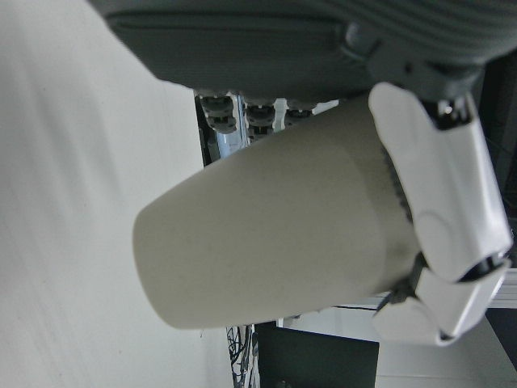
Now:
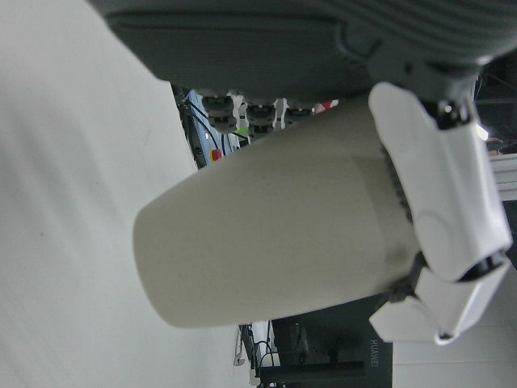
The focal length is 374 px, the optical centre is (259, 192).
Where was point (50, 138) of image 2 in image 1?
[134, 275]
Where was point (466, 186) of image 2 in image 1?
moved
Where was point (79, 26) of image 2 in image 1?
[161, 169]
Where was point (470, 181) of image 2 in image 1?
moved
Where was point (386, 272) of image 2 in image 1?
moved
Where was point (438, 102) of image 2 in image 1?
on the gripper
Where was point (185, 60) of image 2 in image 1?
on the gripper
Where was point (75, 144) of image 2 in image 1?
hidden
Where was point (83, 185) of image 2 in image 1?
[148, 307]
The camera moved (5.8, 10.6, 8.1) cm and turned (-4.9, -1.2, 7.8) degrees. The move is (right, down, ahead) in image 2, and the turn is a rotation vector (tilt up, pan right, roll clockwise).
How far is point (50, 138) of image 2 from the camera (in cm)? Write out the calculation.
In image 1: (134, 275)
Lens distortion: small
With the camera's turn undone = (134, 275) rotated by (4.9, 1.2, -7.8) degrees = (155, 257)
Shift in y = 257 - 138 = 119 px
Pixels from centre = 257 - 192 = 65 px
Depth = (focal length · move down - pixels from centre · move ahead) / shift = (374 · 10.6 - 65 · 8.1) / 119 = (3964.4 - 526.5) / 119 = 3437.9 / 119 = 28.9 cm
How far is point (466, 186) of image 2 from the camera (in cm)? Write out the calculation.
In image 1: it moved, so can't triangulate
Estimated depth ≈ 7.5 cm
